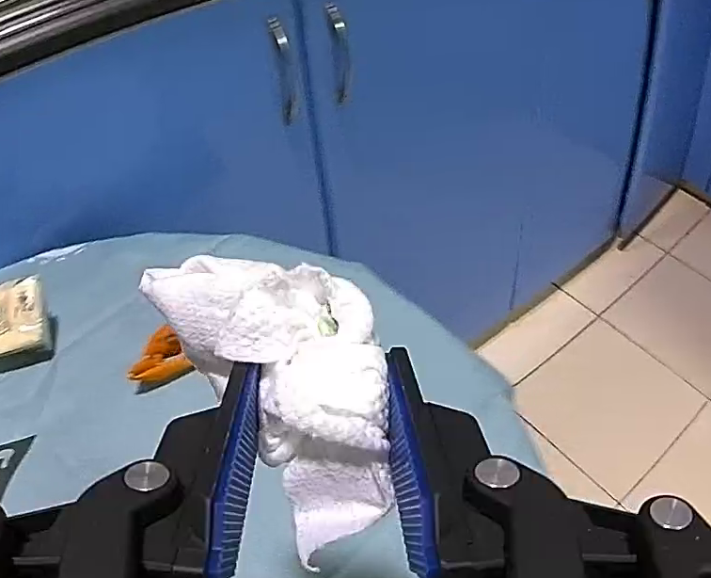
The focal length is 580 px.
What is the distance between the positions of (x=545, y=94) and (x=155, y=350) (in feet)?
2.258

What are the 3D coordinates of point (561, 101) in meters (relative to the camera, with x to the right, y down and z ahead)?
(0.327, -0.285, 0.831)

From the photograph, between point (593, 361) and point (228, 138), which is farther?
point (593, 361)

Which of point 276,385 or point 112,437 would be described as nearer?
point 276,385

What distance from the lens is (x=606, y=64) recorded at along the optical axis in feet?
2.804

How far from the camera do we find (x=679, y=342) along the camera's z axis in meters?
1.052

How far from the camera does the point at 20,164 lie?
418 mm

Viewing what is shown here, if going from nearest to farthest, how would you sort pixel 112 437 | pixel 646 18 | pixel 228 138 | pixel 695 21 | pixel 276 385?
1. pixel 276 385
2. pixel 112 437
3. pixel 228 138
4. pixel 646 18
5. pixel 695 21

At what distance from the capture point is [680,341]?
1055mm

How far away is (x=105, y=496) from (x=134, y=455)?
26.0cm

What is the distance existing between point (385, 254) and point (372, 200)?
0.096 m

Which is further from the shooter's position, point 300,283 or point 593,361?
point 593,361

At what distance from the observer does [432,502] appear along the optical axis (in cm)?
7.8

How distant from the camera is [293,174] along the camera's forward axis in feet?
1.978

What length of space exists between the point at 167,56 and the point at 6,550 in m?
0.464

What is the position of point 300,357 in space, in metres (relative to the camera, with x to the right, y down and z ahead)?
(-0.011, 0.014, 0.116)

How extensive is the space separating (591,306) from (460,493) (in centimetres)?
117.2

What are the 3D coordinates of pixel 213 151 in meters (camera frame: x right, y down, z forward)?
(-0.136, -0.130, 0.528)

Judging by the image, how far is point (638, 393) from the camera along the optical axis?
38.68 inches

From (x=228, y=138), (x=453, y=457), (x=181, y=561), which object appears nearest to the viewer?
(x=181, y=561)

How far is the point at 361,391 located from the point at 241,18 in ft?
1.472

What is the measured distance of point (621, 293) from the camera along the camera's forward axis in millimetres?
1166

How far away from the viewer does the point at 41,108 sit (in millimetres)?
404
